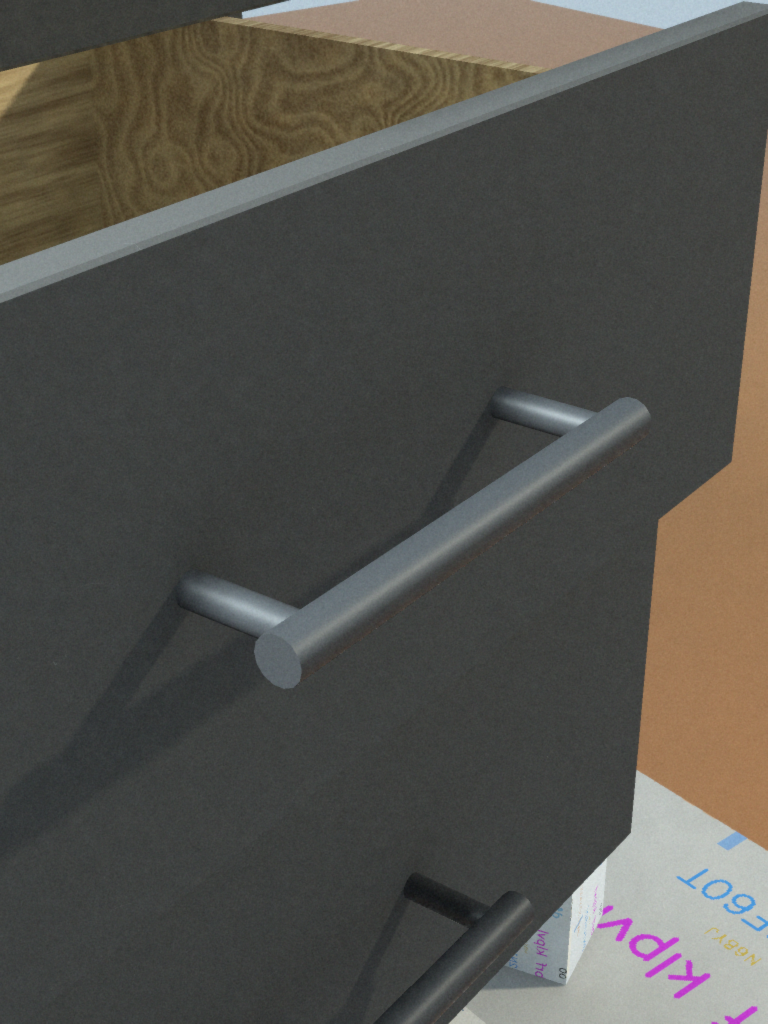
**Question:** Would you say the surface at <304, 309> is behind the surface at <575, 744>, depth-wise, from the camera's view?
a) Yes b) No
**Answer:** b)

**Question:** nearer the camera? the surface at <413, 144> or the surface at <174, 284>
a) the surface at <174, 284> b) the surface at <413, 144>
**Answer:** a)

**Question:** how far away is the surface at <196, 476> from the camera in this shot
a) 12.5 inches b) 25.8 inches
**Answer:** a)

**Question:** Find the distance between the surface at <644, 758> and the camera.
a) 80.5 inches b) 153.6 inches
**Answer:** a)

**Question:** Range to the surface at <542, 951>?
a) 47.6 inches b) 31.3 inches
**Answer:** b)

